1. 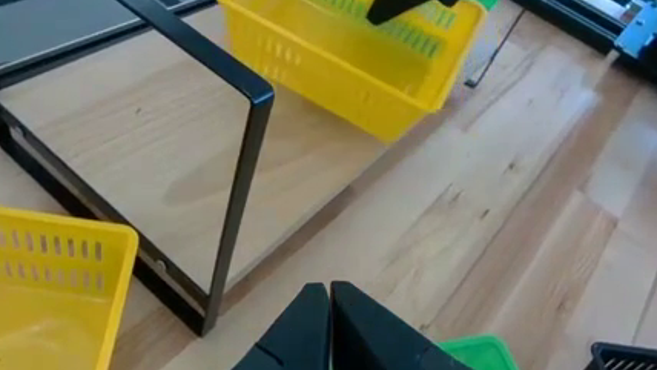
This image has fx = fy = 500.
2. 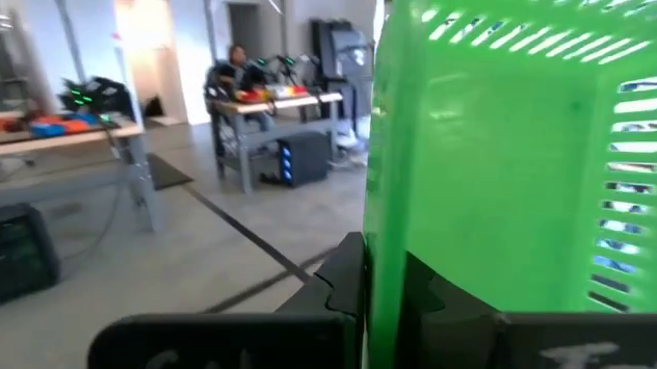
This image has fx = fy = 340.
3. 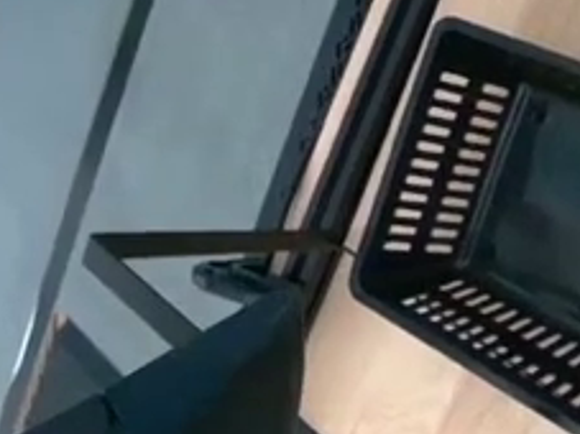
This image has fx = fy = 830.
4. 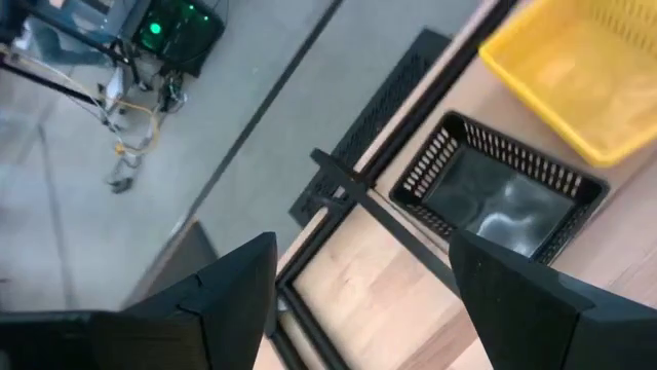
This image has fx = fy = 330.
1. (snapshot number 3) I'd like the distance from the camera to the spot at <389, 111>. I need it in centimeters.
Roughly 42.0 cm from the viewpoint.
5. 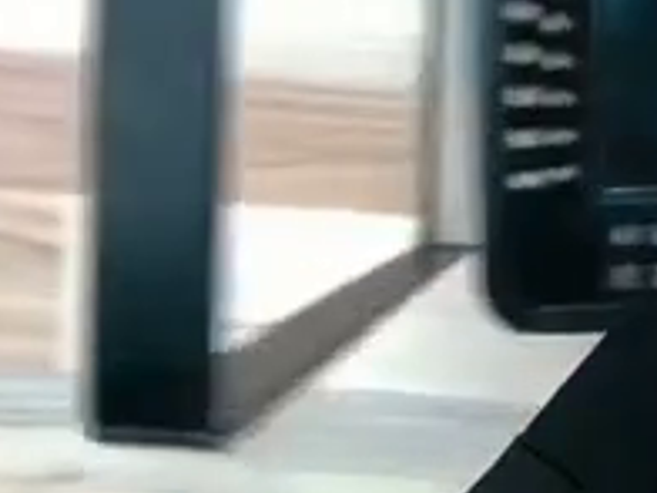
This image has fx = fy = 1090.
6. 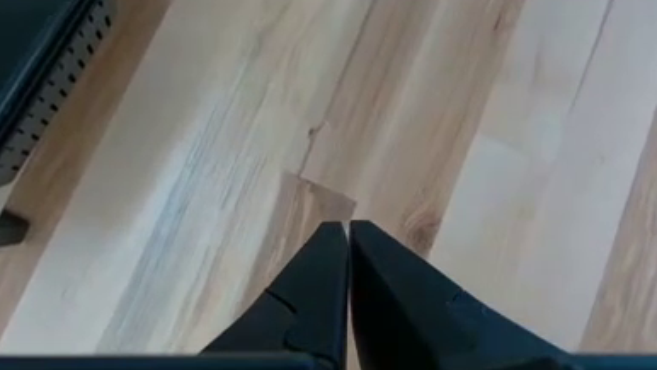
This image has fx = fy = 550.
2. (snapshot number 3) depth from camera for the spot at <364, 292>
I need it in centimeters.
Maybe 31.9 cm.
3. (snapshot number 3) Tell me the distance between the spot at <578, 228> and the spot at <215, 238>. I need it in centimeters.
The distance is about 14.6 cm.
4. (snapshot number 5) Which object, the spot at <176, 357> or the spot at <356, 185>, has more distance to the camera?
The spot at <356, 185>.
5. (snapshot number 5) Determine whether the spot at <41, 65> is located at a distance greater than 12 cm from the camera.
Yes
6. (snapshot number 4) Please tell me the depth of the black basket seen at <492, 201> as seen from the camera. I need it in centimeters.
34.9 cm.
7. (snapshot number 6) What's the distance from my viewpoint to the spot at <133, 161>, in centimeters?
About 27.3 cm.
